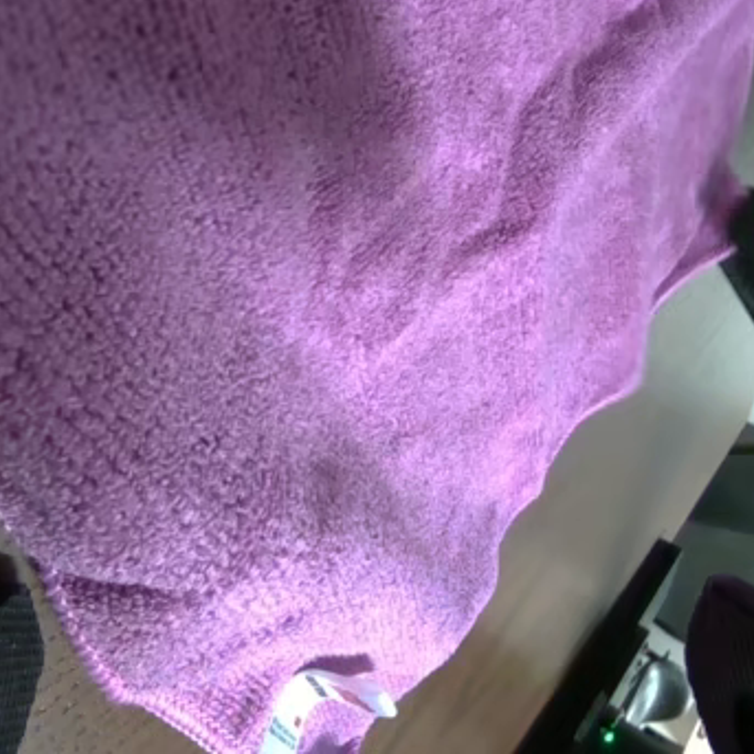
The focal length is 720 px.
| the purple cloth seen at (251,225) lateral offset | left by 1.2 centimeters |
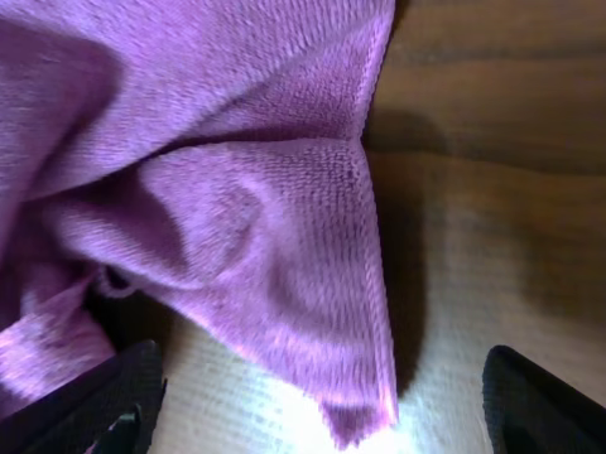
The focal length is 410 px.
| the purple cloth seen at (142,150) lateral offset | left by 5.7 centimeters |
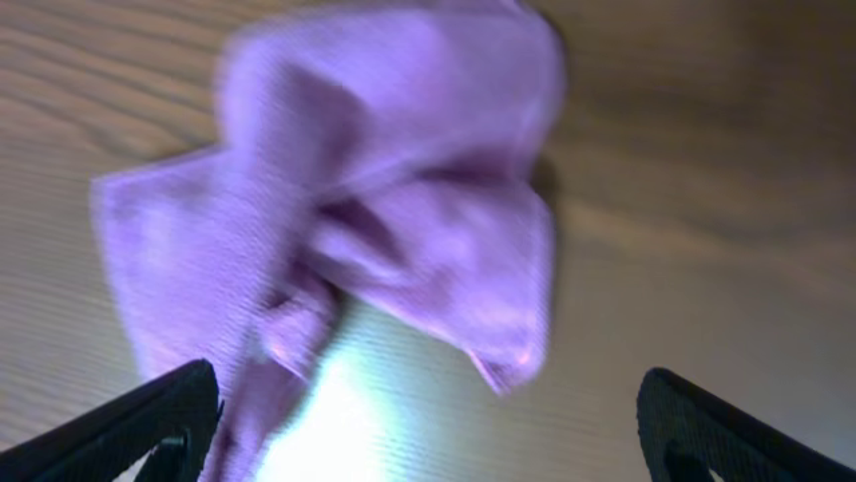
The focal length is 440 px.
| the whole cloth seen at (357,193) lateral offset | left by 3.1 centimeters |
